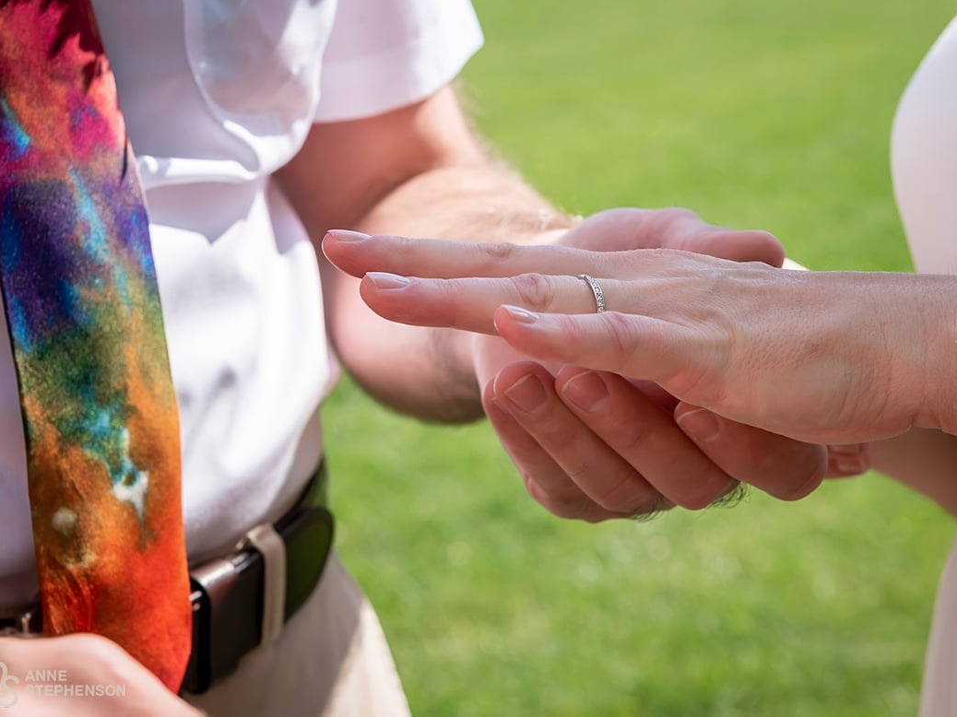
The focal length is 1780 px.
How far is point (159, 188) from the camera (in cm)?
72.7
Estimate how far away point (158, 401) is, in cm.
68.7
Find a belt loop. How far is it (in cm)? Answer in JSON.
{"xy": [271, 579], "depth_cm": 75.9}
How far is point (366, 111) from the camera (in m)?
0.83
